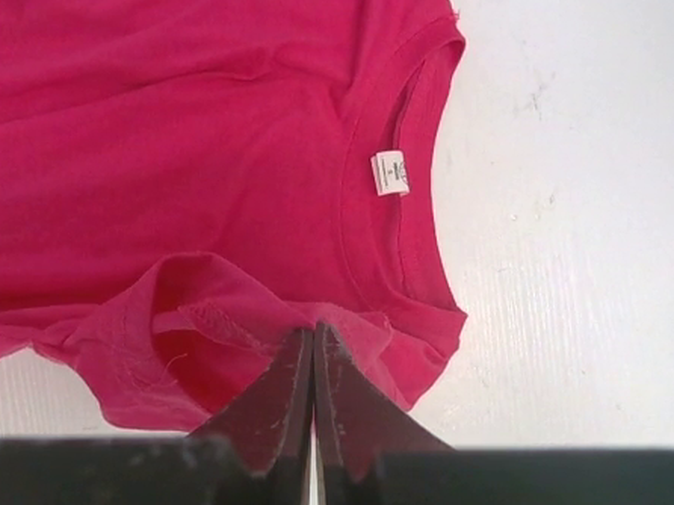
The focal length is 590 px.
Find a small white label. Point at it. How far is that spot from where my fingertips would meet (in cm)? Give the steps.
Where the fingertips would meet: at (312, 341), depth ≈ 14.9 cm
Small white label: at (387, 164), depth ≈ 35.6 cm
Forward = object depth - fingertip depth = 35.6 - 14.9 = 20.7 cm
Right of the fingertips ≈ 4.4 cm
Down from the fingertips ≈ -8.2 cm
Distance = sqrt(forward^2 + right^2 + down^2) = sqrt(20.7^2 + 4.4^2 + (-8.2)^2) = 22.7 cm
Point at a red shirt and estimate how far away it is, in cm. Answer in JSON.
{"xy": [112, 118], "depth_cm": 35.3}
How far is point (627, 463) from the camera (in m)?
0.033
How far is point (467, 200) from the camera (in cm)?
39.1
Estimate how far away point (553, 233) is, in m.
0.398
